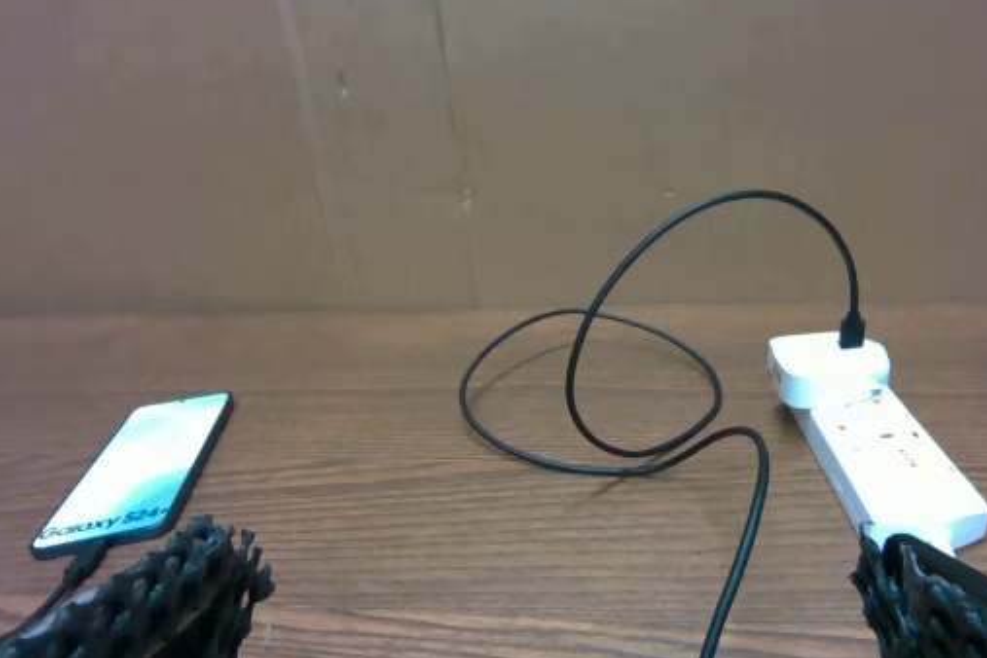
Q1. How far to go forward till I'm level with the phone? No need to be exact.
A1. Around 229 mm.

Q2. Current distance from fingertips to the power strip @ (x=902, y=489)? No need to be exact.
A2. Around 293 mm.

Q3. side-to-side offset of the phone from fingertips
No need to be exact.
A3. 277 mm left.

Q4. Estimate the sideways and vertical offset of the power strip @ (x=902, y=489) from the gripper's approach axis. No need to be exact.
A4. 171 mm right and 139 mm down.

